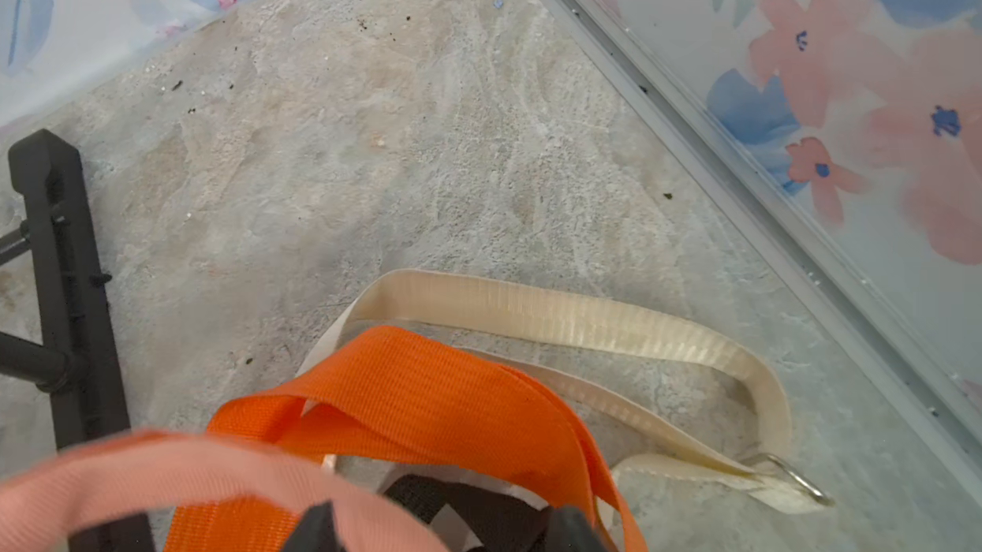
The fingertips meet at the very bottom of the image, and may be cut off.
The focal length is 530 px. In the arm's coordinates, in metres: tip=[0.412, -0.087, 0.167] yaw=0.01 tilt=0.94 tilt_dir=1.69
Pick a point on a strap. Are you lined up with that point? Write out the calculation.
Strap: at (465, 302)
Where the gripper would land if it went straight down: (496, 530)
Offset right in the picture ≈ -0.014 m
Offset up in the picture ≈ 0.092 m
Picture right, in the arm's axes = (cos(yaw), sin(yaw)) = (cos(0.01), sin(0.01)) = (1.000, 0.010)
Picture up, in the arm's axes = (-sin(yaw), cos(yaw)) = (-0.010, 1.000)
Move = offset right × picture right + offset up × picture up = -0.014 × (1.000, 0.010) + 0.092 × (-0.010, 1.000) = (-0.015, 0.092) m
Goal = tip + move = (0.412, -0.087) + (-0.015, 0.092) = (0.397, 0.005) m
Distance to move = √((-0.015)² + 0.092²) = 0.093 m
Lined up (within 0.02 m)? 0.093 ≥ 0.02, so no
